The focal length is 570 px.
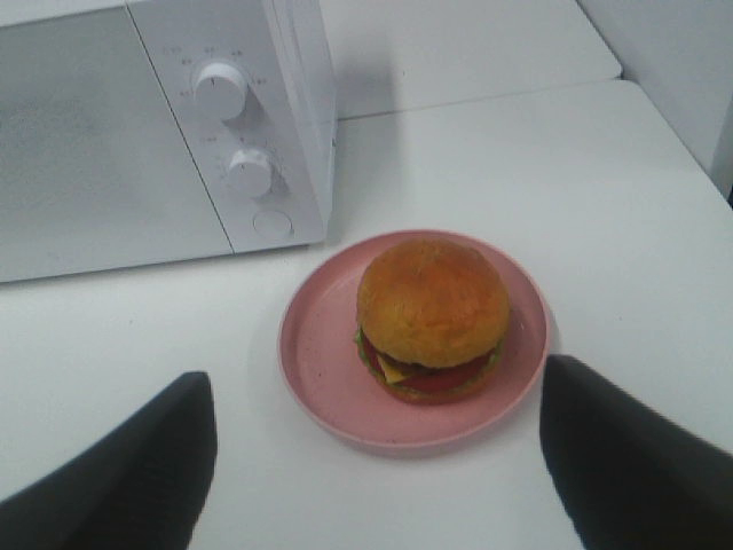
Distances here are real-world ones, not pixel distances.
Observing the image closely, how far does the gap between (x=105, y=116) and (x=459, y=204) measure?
0.326 metres

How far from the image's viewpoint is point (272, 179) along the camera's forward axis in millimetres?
476

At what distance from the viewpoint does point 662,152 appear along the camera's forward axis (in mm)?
586

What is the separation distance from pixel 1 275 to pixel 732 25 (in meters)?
0.701

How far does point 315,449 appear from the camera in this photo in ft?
1.360

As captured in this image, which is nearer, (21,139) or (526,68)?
(21,139)

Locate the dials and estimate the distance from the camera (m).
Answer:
(223, 89), 0.415 m

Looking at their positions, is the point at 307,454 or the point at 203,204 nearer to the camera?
the point at 307,454

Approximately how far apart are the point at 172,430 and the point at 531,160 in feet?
1.849

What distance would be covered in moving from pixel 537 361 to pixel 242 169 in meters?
0.271

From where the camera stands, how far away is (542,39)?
2.563ft

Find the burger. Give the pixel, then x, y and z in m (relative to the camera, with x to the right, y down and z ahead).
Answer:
(434, 315), at (0.042, 0.038, 0.357)

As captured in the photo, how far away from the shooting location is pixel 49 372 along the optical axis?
499 millimetres

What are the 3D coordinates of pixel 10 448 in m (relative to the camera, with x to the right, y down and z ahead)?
(-0.278, 0.152, 0.452)

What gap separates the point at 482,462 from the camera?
1.281 ft

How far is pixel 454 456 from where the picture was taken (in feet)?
1.294

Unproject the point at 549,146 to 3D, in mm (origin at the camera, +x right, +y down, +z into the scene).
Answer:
(196, -117, 619)

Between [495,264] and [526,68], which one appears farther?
[526,68]

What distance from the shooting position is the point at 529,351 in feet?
1.390
